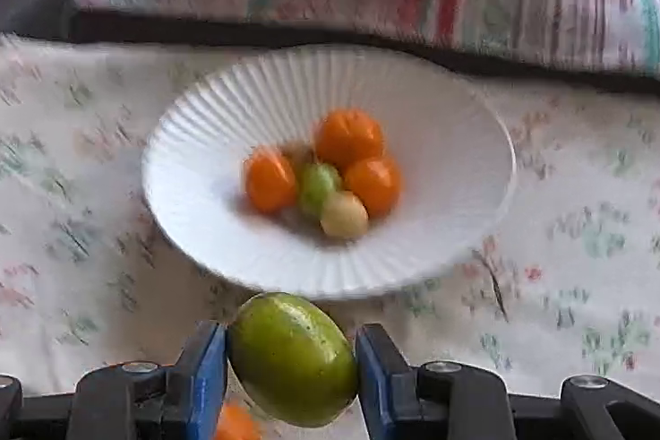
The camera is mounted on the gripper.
Suppose a lens blur is added that grows stronger with distance from the camera. Which of the orange fruit located at (372,179) or the green fruit located at (287,349) would be less blurred?

The green fruit

To find the white ribbed plate located at (447,139) in a copy of this photo rotated 180 degrees, should you look on the left or right?

Left

Where, left or right, would the white ribbed plate located at (447,139) be in a top-bottom flipped copy of the picture?

Right

If the gripper ignored the item closer to the image's top edge, which of the green fruit located at (287,349) or the orange fruit located at (372,179) would it pick?

The green fruit

Towing the orange fruit located at (372,179) and the green fruit located at (287,349) away from the lens together, is the orange fruit located at (372,179) the trailing one?

No

